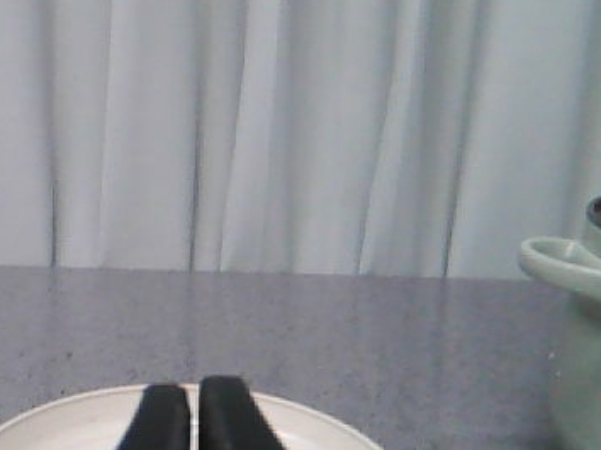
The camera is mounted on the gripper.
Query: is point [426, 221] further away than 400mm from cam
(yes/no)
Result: yes
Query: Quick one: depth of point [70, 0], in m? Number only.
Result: 0.726
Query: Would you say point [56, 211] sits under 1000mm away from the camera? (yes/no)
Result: yes
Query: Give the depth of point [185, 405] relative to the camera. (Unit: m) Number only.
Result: 0.108
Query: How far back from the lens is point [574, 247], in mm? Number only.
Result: 425
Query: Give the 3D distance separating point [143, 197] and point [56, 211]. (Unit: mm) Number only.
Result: 83
